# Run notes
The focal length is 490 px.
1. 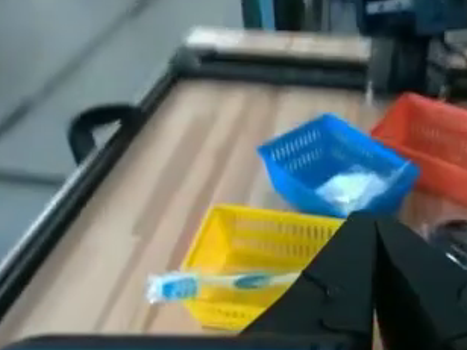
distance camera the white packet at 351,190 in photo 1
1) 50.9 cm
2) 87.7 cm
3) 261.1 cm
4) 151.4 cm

1

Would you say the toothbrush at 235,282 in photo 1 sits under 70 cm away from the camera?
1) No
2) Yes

2

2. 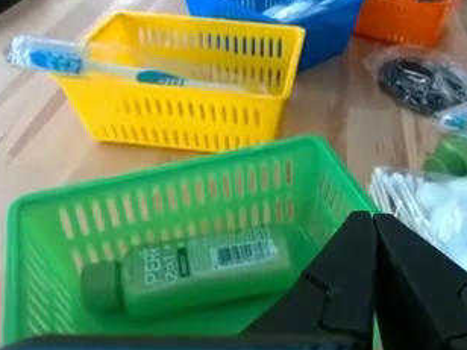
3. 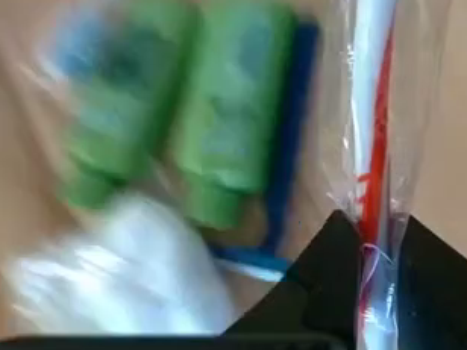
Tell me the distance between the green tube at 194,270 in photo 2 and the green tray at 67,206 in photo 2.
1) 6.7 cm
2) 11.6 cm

1

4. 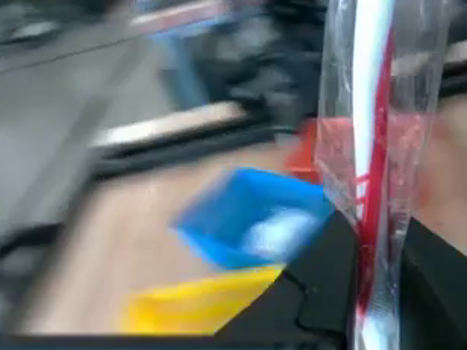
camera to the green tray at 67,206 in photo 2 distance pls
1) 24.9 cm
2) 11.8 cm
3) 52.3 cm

1

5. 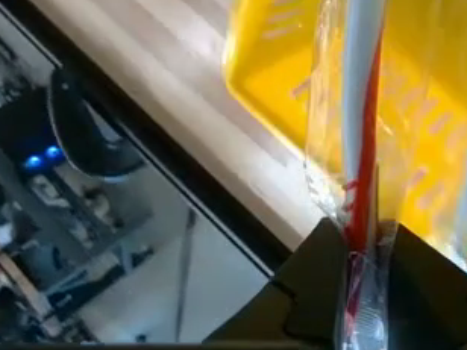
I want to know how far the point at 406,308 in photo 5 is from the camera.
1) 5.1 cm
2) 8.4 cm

2

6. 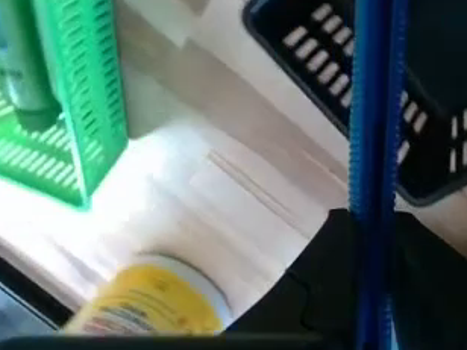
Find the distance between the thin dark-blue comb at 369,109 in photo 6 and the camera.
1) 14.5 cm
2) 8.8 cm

2

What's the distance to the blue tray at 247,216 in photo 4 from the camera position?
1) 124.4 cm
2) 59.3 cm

2

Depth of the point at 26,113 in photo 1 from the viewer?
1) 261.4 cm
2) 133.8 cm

1

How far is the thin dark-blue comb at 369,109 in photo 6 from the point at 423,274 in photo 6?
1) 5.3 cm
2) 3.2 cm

2

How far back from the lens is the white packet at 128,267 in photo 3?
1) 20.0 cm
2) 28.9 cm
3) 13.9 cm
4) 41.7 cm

1

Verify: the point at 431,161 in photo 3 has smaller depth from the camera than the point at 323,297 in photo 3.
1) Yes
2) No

2

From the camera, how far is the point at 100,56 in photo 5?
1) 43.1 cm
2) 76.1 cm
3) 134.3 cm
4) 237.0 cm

1

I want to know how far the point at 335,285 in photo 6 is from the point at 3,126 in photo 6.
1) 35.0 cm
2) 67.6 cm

1

